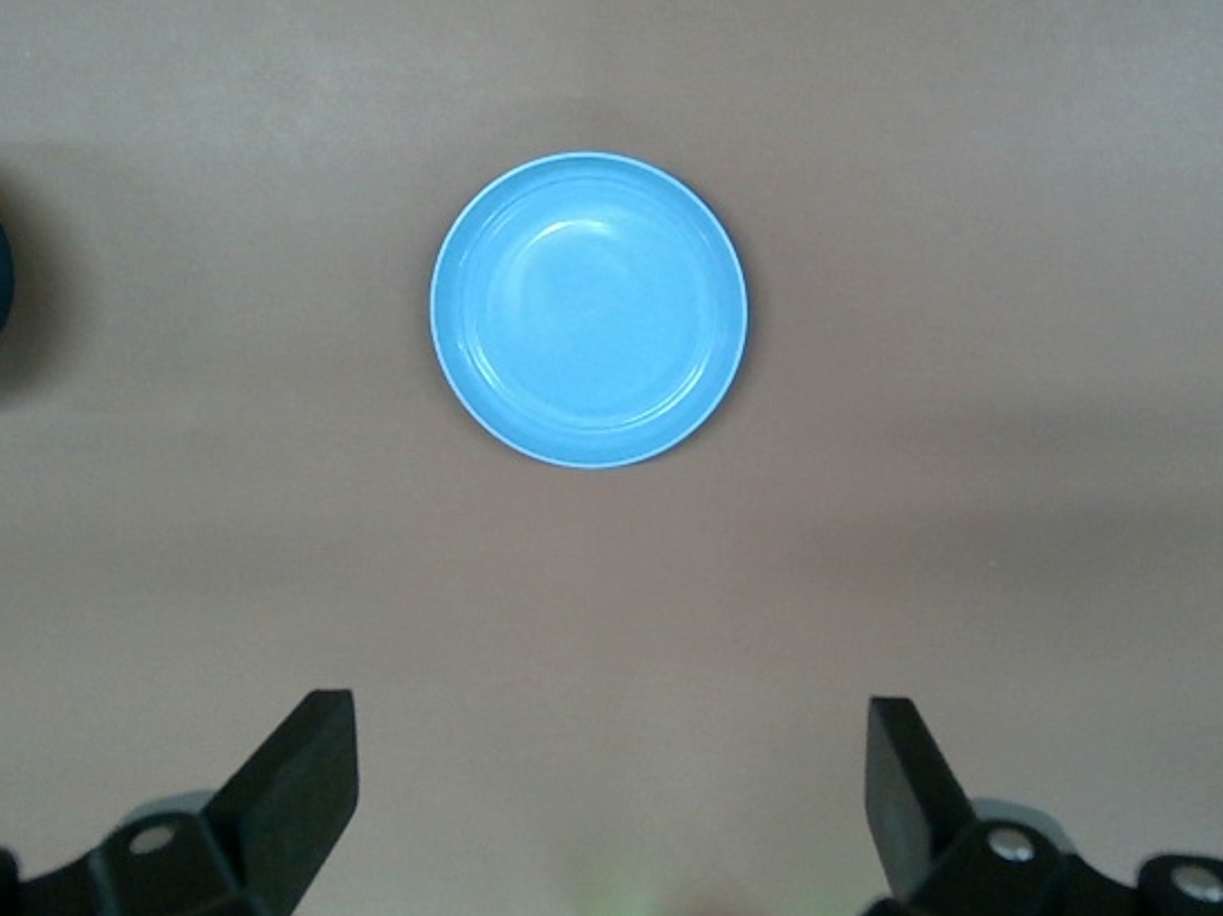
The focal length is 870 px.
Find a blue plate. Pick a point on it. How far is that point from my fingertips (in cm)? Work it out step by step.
Where the fingertips would meet: at (619, 712), depth ≈ 16.4 cm
Blue plate: at (589, 286), depth ≈ 55.8 cm
Forward = object depth - fingertip depth = 55.8 - 16.4 = 39.4 cm
Right of the fingertips ≈ -4.5 cm
Down from the fingertips ≈ -13.0 cm
Straight-line distance = √(forward² + right² + down²) = √(39.4² + (-4.5)² + (-13.0)²) = 41.7 cm
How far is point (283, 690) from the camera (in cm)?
62.4
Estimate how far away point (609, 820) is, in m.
0.642
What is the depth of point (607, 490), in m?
0.592
